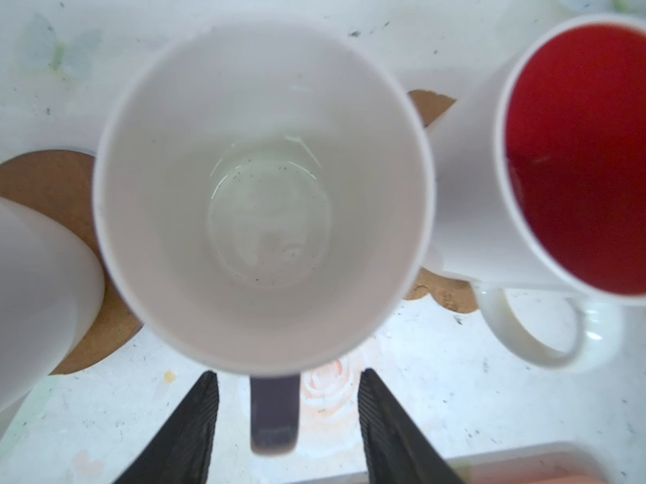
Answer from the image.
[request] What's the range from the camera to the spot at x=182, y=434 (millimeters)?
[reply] 64
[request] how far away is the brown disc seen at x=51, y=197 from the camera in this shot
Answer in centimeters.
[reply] 12.6
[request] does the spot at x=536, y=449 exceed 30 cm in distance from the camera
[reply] no
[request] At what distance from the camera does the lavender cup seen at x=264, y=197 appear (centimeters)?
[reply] 15.2
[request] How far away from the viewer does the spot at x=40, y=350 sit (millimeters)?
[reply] 85
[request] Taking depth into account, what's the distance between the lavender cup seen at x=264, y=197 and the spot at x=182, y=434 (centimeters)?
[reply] 11.1
